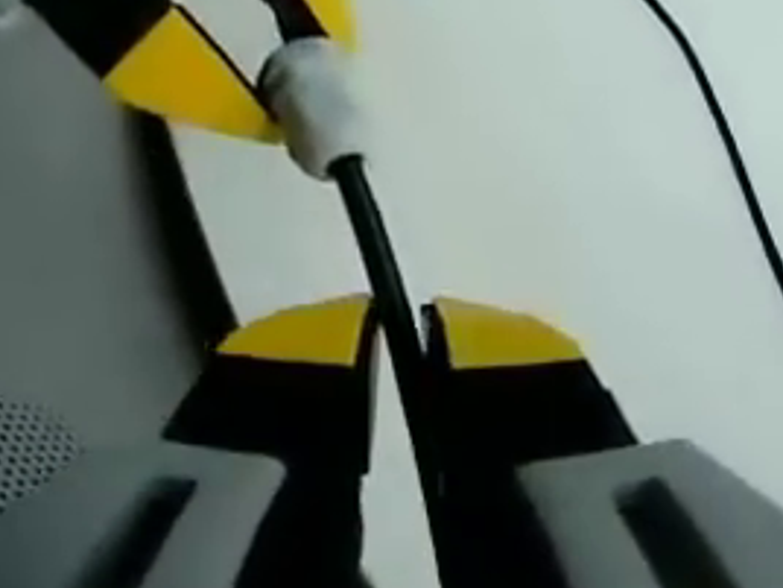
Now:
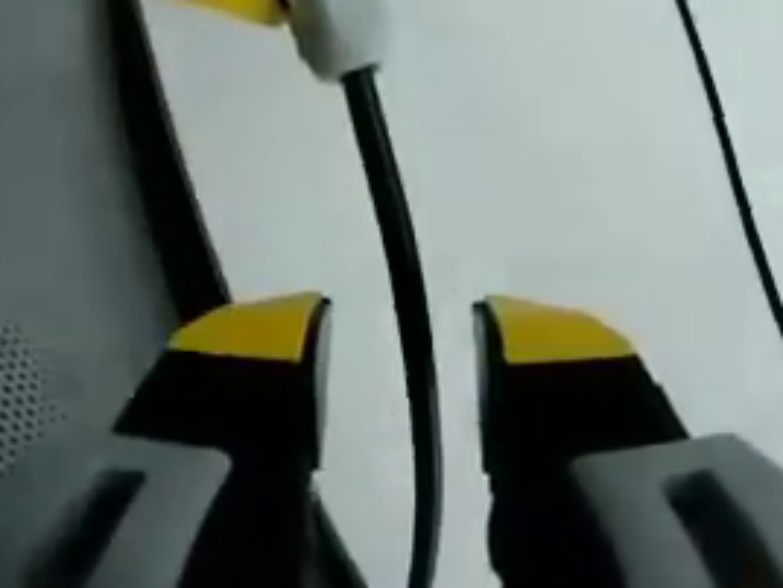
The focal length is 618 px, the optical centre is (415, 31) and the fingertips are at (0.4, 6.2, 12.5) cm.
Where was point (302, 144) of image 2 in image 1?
[310, 206]
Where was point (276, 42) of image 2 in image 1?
[270, 151]
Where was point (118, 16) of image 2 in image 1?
[142, 114]
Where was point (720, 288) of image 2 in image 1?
[743, 313]
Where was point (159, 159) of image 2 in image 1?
[180, 222]
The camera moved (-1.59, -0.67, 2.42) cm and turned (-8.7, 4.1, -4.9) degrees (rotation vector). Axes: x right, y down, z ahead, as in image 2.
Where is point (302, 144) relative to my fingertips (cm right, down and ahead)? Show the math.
In image 1: (310, 206)
Lens distortion: too large to triangulate
Depth by eye ≈ 26.1 cm
Right of the camera ≈ -4.9 cm
Down from the camera ≈ 4.9 cm
From the fingertips = (right, down, depth) - fingertips = (-4.9, 4.9, 26.1) - (0.4, 6.2, 12.5) = (-5.3, -1.3, 13.6) cm
Between the fingers? no
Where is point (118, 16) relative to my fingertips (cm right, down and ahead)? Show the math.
In image 1: (142, 114)
Lens distortion: too large to triangulate
Depth by eye ≈ 26.3 cm
Right of the camera ≈ -13.7 cm
Down from the camera ≈ -0.7 cm
From the fingertips = (right, down, depth) - fingertips = (-13.7, -0.7, 26.3) - (0.4, 6.2, 12.5) = (-14.1, -6.9, 13.8) cm
Between the fingers? no
